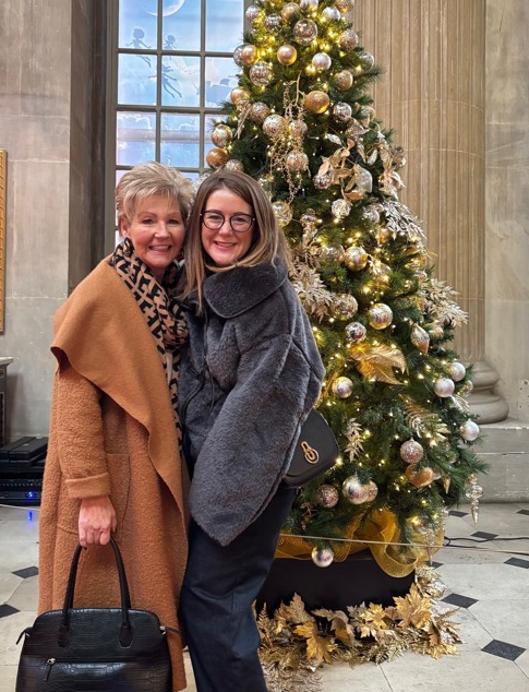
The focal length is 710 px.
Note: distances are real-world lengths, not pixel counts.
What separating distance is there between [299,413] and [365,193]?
157cm

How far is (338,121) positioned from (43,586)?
2332 mm

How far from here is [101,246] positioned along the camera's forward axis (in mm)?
8855

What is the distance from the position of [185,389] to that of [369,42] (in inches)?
194

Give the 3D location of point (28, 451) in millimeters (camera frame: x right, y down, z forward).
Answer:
(-1995, 886, 6095)

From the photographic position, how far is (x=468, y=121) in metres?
6.11

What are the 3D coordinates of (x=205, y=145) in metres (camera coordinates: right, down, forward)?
(-0.77, -2.60, 9.11)

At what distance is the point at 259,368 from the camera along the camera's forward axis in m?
1.94

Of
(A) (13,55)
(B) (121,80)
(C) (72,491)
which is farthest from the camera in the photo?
(B) (121,80)

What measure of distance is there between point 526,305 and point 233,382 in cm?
544

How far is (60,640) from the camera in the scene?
191cm

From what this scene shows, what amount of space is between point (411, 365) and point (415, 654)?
1.27 meters

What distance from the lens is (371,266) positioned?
3.22m

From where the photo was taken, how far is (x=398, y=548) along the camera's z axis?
3238 mm

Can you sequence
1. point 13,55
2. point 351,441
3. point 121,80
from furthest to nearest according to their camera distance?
point 121,80 > point 13,55 > point 351,441

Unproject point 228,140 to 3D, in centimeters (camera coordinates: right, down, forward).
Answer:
(-18, -100, 342)

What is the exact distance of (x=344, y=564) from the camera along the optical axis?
3.26 m

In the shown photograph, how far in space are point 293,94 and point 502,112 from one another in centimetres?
413

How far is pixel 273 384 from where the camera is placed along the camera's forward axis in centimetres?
195

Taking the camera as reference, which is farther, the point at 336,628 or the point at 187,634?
the point at 336,628

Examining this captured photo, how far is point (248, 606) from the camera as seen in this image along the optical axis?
6.93 ft

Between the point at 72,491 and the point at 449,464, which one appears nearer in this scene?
the point at 72,491
